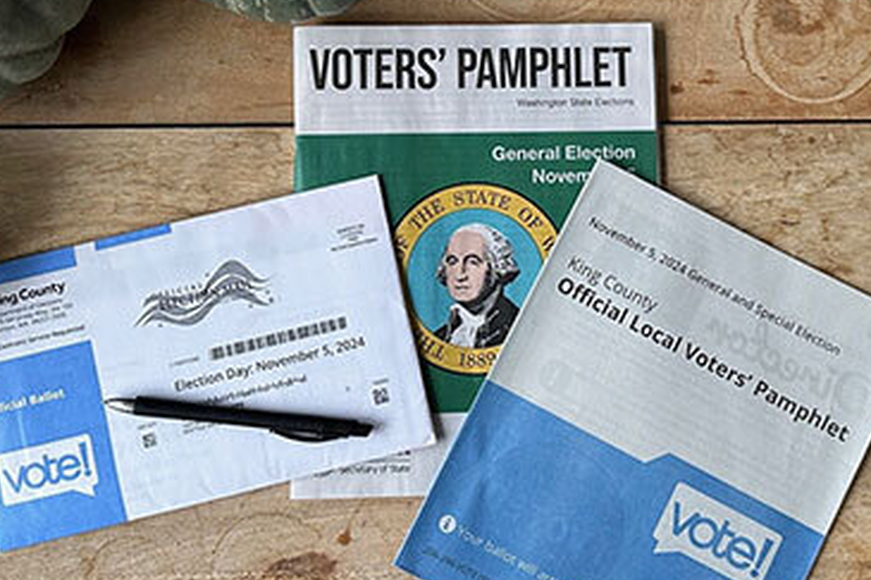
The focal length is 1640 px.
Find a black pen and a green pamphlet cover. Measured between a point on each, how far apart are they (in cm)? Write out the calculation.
Black pen: pixel (244, 418), depth ~ 90.8 cm
Green pamphlet cover: pixel (471, 173), depth ~ 92.4 cm
Offset across the image ~ 18.6 cm
Depth offset = 92.4 - 90.8 = 1.6 cm
Straight-line distance = sqrt(offset across the image**2 + depth offset**2) = sqrt(18.6**2 + 1.6**2) = 18.7 cm
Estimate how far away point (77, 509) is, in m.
0.909
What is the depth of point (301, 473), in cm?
91.2
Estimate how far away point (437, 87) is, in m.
0.929
